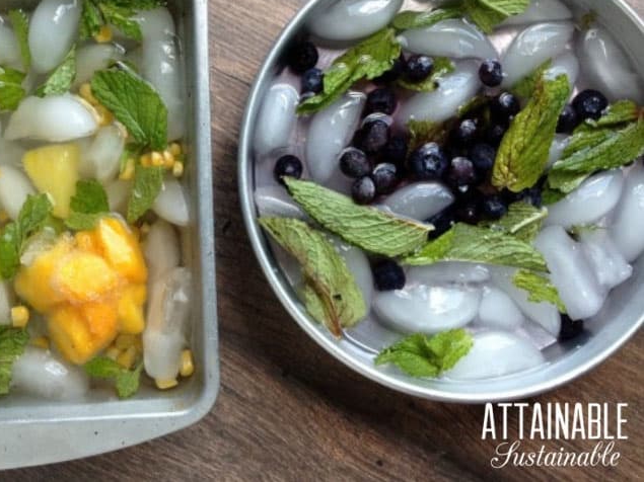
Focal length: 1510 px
How long would the mint leaf at pixel column 359, row 220 be if I held it up to a ruler? Reply in plain English.
Answer: Around 2.6 in, longest side.
Give me the width of the mint leaf at pixel column 359, row 220, please. Reply in plain English.
Answer: Just about 0.8 in.
Find the depth of the mint leaf at pixel column 359, row 220. Reply in plain English.
Answer: 27.7 in or so.
